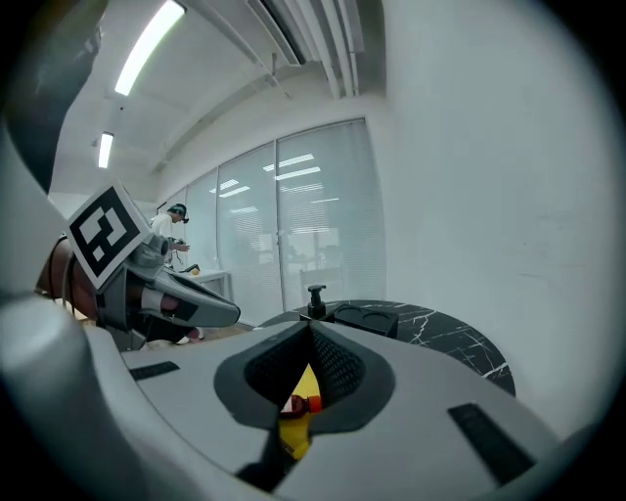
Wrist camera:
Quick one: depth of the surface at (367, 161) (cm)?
129.4 centimetres.
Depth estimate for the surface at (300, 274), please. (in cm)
104.0 centimetres.
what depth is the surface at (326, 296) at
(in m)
1.128 metres.
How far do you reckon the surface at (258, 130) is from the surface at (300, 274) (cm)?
204.8 centimetres.
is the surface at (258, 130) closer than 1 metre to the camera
No.
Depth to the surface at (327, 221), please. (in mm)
1453 millimetres.
